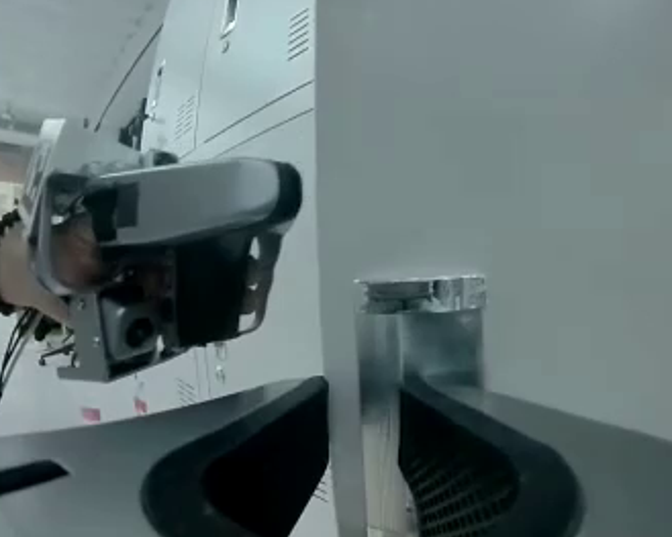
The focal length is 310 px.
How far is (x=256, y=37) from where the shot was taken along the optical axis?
1.046 ft

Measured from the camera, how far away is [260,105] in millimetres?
313

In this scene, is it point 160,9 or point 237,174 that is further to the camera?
point 160,9

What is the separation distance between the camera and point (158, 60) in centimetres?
57.3

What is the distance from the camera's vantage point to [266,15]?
1.009 ft

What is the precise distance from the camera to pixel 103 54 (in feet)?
7.166

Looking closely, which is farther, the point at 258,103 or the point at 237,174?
the point at 258,103

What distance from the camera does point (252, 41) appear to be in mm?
325

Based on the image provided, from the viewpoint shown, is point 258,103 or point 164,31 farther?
point 164,31

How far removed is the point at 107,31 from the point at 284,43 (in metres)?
3.132

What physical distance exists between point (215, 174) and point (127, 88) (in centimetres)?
356.4

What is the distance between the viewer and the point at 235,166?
0.105 meters

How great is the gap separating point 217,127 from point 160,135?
0.237 m

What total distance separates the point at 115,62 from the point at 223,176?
3716 millimetres

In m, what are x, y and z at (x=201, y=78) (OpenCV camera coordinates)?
(-0.218, -0.291, 0.412)

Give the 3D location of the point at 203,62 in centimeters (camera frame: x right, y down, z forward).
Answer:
(-22.0, -32.3, 41.1)

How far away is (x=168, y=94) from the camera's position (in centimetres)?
50.3
